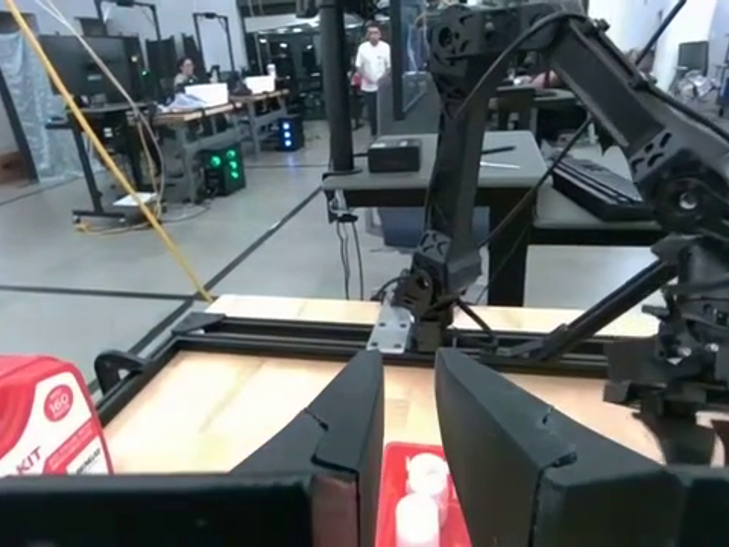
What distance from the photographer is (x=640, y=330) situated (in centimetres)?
66.3

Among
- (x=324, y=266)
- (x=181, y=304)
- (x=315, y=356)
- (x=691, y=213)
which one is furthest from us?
(x=324, y=266)

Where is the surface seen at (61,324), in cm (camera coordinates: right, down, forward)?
(-159.4, 26.8, 255.8)

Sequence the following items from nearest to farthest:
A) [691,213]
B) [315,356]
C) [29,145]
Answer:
[691,213] < [315,356] < [29,145]

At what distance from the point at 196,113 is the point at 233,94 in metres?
0.97

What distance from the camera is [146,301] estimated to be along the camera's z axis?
2.75 m

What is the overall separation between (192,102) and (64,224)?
1.64 meters

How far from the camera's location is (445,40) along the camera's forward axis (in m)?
0.47

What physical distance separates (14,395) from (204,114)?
15.511 feet

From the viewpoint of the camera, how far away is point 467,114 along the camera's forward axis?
0.51 m

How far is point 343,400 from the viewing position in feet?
0.26

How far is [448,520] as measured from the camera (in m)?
0.39

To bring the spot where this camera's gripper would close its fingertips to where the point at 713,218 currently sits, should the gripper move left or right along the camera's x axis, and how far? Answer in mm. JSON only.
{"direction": "right", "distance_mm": 236}

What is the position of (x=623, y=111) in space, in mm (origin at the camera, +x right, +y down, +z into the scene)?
(204, -127, 387)

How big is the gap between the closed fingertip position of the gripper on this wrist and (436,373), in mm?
9

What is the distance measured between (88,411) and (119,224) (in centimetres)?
419.7

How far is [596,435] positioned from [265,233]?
3.74m

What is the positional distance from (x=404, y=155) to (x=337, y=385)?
98.3 centimetres

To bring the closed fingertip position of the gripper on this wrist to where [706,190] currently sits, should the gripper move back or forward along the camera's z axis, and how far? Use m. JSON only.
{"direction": "forward", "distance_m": 0.234}

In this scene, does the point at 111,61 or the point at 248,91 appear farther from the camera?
the point at 248,91

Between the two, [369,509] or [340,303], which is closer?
[369,509]

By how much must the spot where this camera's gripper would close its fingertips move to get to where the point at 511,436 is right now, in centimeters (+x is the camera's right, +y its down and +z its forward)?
(1.0, 0.1, -4.4)

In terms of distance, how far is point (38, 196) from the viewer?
16.740ft

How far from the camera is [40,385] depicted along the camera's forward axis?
0.37m

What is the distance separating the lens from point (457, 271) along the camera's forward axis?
1.964 ft

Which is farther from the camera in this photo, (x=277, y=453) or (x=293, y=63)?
(x=293, y=63)

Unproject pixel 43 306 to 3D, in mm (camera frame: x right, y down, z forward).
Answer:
(-1840, 188, 2783)
